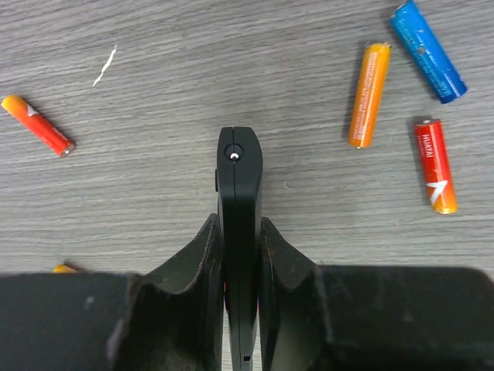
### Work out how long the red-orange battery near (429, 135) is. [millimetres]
43 mm

